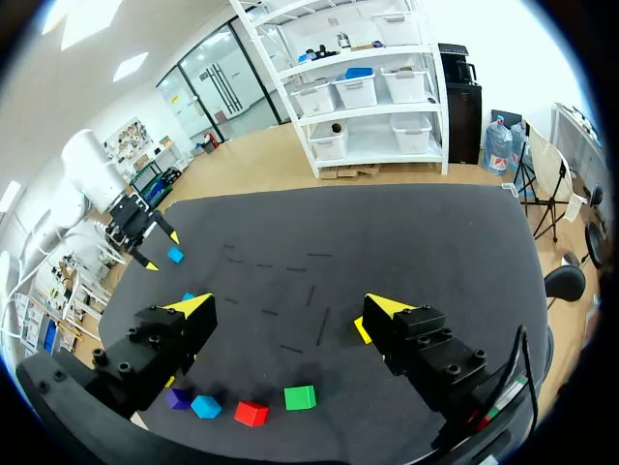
Question: camera to the spot at (x=457, y=130) distance pls
Answer: 42.1 inches

Question: distance camera the spot at (x=391, y=107)
Answer: 42.2 inches

Question: Hey, which is nearer the camera, the spot at (x=212, y=325) or the spot at (x=199, y=183)?
Answer: the spot at (x=212, y=325)

